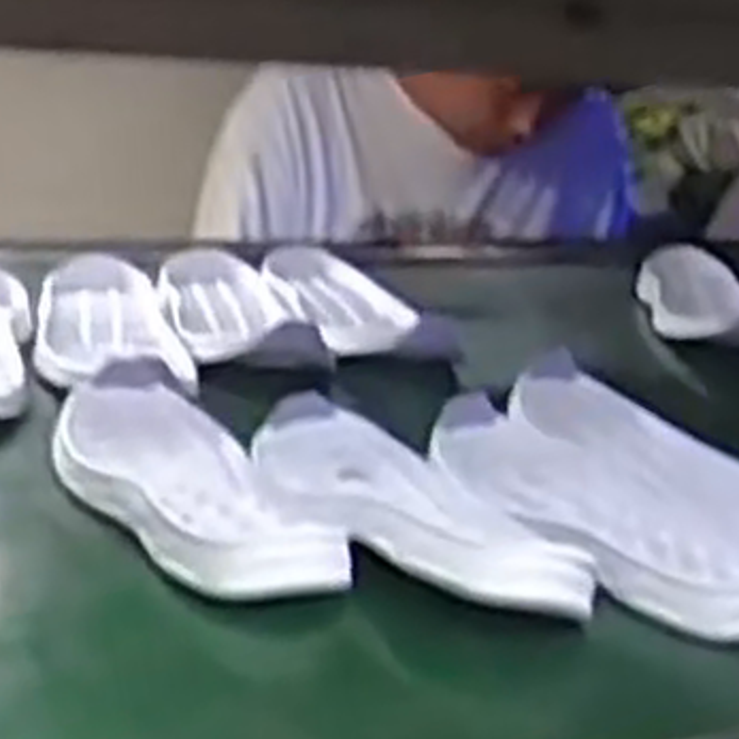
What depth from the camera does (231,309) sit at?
38.19 inches

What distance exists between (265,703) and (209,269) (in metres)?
0.51

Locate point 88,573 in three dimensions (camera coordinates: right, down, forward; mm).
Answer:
(-107, 78, 622)

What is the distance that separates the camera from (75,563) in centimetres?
62.8

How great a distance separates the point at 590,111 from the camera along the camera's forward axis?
70.51 inches

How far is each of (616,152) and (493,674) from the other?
1.31 meters

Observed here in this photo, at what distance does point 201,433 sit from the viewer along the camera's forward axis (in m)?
0.75

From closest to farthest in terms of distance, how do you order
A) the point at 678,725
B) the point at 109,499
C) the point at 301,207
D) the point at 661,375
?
the point at 678,725 → the point at 109,499 → the point at 661,375 → the point at 301,207

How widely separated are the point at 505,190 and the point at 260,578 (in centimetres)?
127.8

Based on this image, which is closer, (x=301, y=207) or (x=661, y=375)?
(x=661, y=375)

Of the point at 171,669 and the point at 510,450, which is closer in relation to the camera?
the point at 171,669

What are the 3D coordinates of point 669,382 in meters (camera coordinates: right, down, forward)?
(0.190, 0.008, 1.030)

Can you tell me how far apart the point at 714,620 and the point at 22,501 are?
0.28m

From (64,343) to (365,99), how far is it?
41.02 inches

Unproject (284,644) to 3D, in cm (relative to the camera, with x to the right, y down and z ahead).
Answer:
(-3.2, 10.2, 61.2)

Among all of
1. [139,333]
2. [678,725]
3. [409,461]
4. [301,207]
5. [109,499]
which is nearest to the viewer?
[678,725]

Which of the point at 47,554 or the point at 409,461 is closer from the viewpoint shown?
the point at 47,554

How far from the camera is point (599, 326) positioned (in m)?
1.09

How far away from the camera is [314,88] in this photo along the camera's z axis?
5.836ft

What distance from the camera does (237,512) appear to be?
67.5 cm

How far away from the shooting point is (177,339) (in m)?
0.89

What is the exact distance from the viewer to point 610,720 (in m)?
0.60

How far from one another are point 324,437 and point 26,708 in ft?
0.85
